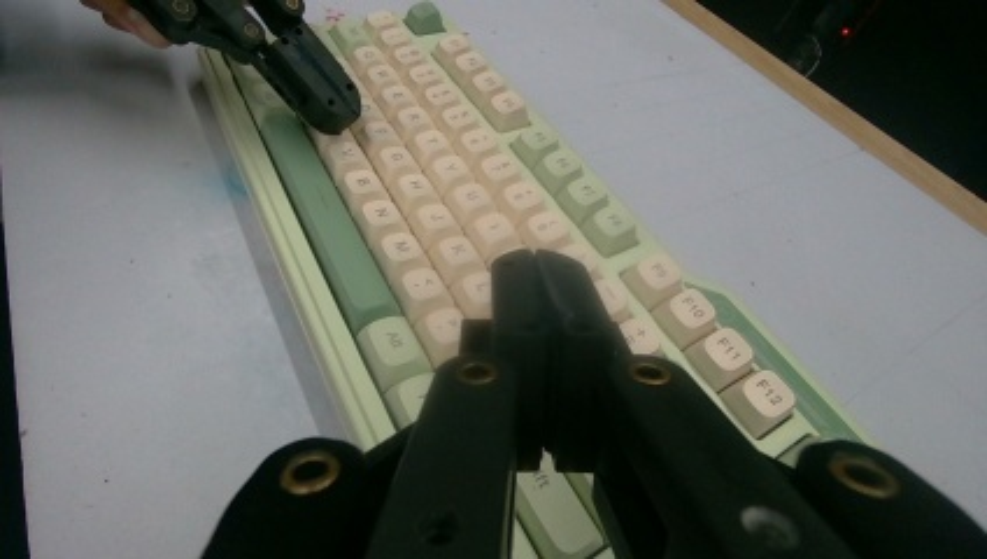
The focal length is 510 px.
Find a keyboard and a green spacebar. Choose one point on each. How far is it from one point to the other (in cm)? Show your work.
Keyboard: at (450, 182), depth ≈ 21.5 cm
Green spacebar: at (364, 299), depth ≈ 17.3 cm
Difference across the image ≈ 5.4 cm
Depth difference = 21.5 − 17.3 = 4.2 cm
Total distance = √(difference across the image² + depth difference²) = √(5.4² + 4.2²) = 6.8 cm
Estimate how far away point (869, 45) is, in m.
1.592
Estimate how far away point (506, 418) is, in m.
0.065
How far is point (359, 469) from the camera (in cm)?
6.0
